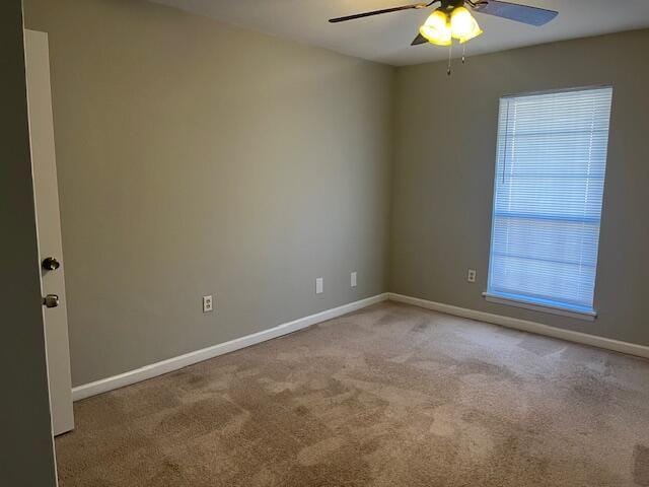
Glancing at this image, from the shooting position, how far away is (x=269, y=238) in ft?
12.3

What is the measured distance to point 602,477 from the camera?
216 centimetres

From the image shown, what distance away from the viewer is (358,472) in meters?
2.16

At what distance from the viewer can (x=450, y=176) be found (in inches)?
176

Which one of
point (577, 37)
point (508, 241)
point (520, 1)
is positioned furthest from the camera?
point (508, 241)

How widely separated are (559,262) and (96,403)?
3548mm

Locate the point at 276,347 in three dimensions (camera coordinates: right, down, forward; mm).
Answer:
(-368, 793, 3662)

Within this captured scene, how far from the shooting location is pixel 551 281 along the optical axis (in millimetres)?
4027

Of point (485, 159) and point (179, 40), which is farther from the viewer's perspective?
point (485, 159)

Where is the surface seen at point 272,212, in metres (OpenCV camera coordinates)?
(-0.41, -0.24, 3.74)

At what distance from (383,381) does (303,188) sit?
169cm

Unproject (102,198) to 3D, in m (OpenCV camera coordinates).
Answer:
(-1.29, -0.26, 2.79)

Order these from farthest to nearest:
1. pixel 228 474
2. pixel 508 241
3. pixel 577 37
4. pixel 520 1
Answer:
pixel 508 241
pixel 577 37
pixel 520 1
pixel 228 474

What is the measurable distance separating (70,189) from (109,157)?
284mm

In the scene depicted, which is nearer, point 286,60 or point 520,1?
point 520,1

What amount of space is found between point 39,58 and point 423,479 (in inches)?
101

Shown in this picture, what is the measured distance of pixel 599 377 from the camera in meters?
3.19

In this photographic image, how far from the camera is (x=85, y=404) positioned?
2758mm

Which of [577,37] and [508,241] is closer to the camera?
[577,37]

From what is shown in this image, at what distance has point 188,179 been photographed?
3174 mm

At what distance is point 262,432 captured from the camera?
2.48 m

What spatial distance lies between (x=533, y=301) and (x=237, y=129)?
282 centimetres

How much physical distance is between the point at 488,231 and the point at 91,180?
126 inches
